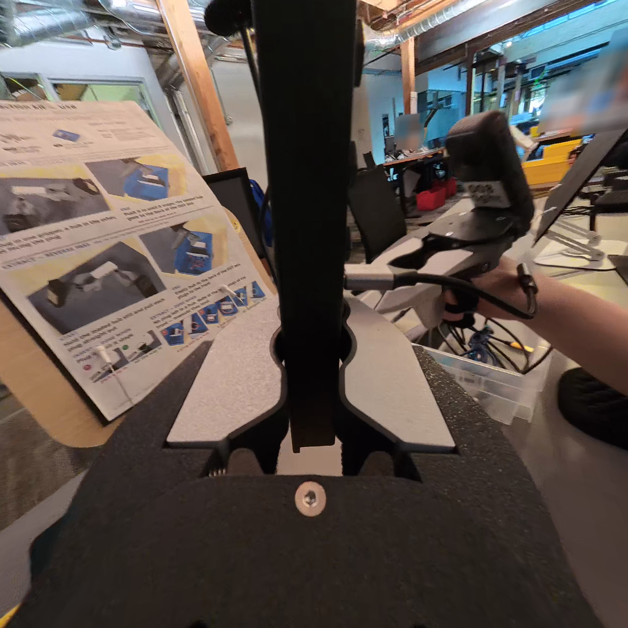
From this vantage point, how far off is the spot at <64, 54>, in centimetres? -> 261.8 centimetres
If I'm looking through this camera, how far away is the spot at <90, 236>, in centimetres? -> 32.6 centimetres
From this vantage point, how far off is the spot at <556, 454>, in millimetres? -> 311 millimetres
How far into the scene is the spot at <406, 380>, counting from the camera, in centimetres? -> 8.0 centimetres
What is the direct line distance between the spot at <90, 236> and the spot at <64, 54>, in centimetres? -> 403.2 centimetres
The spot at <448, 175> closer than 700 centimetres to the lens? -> yes
